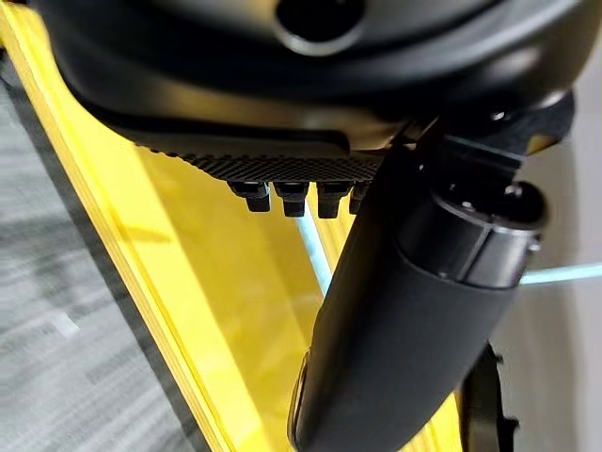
**Question:** What's the z-distance of the spot at pixel (157, 387) from the camera in cm? Tell me briefly.
**Answer:** About 64.2 cm.

**Question:** The spot at pixel (48, 426) — depth in cm? Answer in a sentence.
**Answer:** The depth is 47.8 cm.

**Question:** Tell me how far into the scene the spot at pixel (423, 75) sits, measured from the camera. Use cm. Tell me briefly.
**Answer:** Approximately 4.9 cm.

**Question:** Depth to the spot at pixel (443, 323), please. Use cm. Answer in a sentence.
**Answer:** I'd estimate 7.2 cm.

**Question:** Is the gap between the camera and the spot at pixel (403, 427) smaller than 3.8 cm? Yes or no?
**Answer:** no

